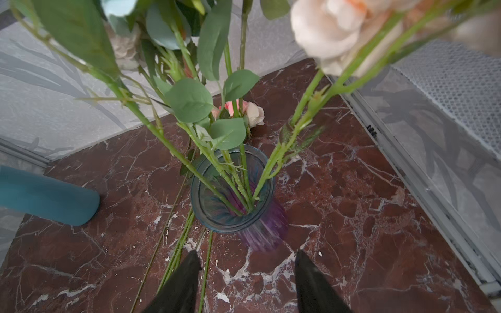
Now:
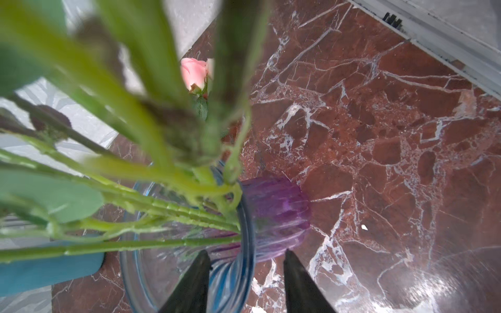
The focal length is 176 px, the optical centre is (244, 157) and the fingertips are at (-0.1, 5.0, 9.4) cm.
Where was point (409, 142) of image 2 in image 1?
[362, 206]
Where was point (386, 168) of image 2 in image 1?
[344, 218]
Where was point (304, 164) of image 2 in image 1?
[292, 197]
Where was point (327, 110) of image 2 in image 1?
[317, 167]
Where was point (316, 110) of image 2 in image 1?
[310, 165]
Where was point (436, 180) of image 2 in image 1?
[372, 236]
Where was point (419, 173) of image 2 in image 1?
[363, 228]
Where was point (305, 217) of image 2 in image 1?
[281, 233]
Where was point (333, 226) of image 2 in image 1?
[299, 246]
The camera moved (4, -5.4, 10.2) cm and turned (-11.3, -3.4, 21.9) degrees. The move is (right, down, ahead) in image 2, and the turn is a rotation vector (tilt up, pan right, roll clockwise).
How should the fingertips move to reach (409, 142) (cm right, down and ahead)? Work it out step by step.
In image 1: (362, 206)
Lens distortion: small
Corrected for the turn = (362, 206) rotated by (11.3, 3.4, -21.9) degrees = (380, 122)
Parallax in x = 380 - 409 = -29 px
Pixels from centre = 380 - 244 = 136 px
Depth = (focal length * move right - pixels from centre * move ahead) / parallax = (176 * 4 - 136 * 10.2) / (-29) = (704 - 1387.2) / (-29) = -683.2 / (-29) = 23.6 cm
Right of the camera = (x - centre x) * depth / focal length = (409 - 244) * 23.6 / 176 = 22.1 cm
Down from the camera = (y - centre y) * depth / focal length = (142 - 157) * 23.6 / 176 = -2.0 cm
Offset = (right, down, depth) - fingertips = (22.1, -2.0, 23.6) - (-0.1, 5.0, 9.4) = (22.2, -7.0, 14.2) cm
Between the fingers? no
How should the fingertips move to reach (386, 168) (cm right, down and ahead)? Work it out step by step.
In image 1: (344, 218)
Lens distortion: small, but non-square pixels can throw off triangulation
Depth: about 23.9 cm
Right of the camera = (x - centre x) * depth / focal length = (386 - 244) * 23.9 / 176 = 19.3 cm
Down from the camera = (y - centre y) * depth / focal length = (168 - 157) * 23.9 / 176 = 1.5 cm
Offset = (right, down, depth) - fingertips = (19.3, 1.5, 23.9) - (-0.1, 5.0, 9.4) = (19.4, -3.5, 14.5) cm
Between the fingers? no
